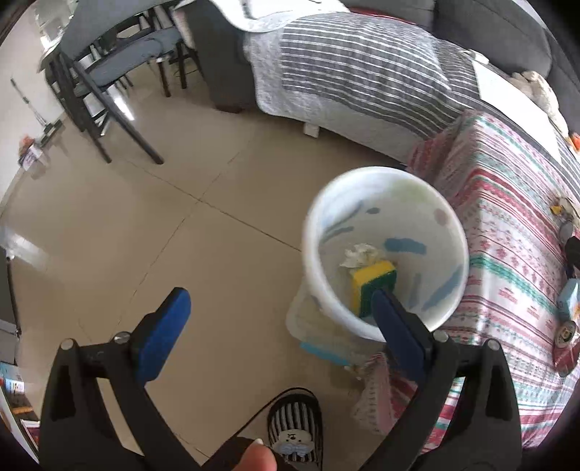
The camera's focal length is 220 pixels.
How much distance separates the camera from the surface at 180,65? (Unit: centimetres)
Roughly 82.3cm from the viewpoint.

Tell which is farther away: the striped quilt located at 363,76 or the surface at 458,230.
Looks like the striped quilt located at 363,76.

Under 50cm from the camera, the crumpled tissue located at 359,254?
Yes.

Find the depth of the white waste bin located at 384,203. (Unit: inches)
Looks like 10.9in.

